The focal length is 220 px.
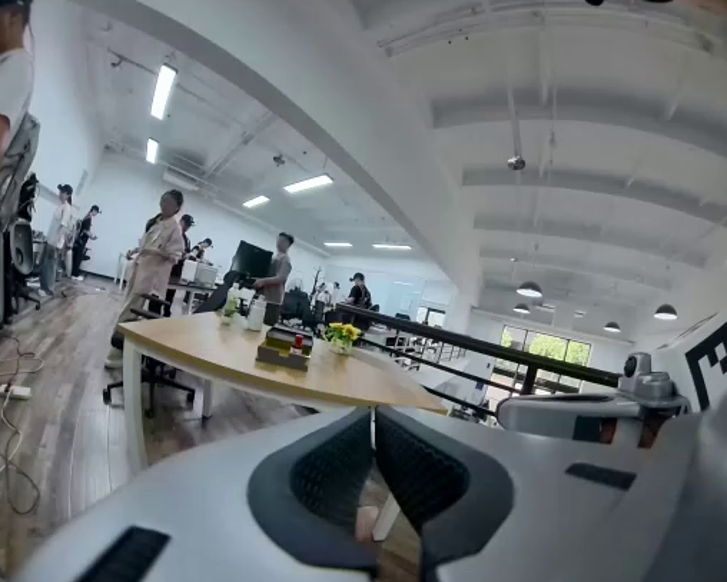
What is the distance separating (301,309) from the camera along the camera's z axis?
493.2cm

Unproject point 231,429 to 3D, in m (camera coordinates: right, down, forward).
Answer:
(-0.897, 0.918, 1.160)

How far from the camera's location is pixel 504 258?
199.45 inches

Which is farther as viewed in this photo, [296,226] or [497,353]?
[296,226]

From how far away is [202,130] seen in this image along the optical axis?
3069mm

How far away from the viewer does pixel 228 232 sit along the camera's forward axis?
5.381 m

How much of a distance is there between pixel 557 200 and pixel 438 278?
11.166 feet

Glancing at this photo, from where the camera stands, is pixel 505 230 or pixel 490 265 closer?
pixel 505 230

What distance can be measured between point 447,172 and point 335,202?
318.5 cm

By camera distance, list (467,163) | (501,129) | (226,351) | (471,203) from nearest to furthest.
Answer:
(226,351) → (501,129) → (467,163) → (471,203)

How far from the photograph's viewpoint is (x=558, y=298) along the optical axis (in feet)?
16.747

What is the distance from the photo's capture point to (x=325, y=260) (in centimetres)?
661.3

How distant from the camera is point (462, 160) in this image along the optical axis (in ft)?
10.117

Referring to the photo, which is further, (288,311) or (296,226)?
(296,226)

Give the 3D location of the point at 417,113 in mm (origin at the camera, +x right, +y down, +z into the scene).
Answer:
(618, -2129, 2143)

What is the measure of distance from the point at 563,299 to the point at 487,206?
158.59 inches

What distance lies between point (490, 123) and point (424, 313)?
4.394 metres

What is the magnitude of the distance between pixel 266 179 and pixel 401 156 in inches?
168.08

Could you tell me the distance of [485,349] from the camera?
1.168m

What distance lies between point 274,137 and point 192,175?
105.45 inches

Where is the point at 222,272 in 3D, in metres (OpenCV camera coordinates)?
(-3.842, -0.541, 5.338)

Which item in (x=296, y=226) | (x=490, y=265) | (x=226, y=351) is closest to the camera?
(x=226, y=351)

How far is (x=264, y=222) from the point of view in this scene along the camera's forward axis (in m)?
6.032
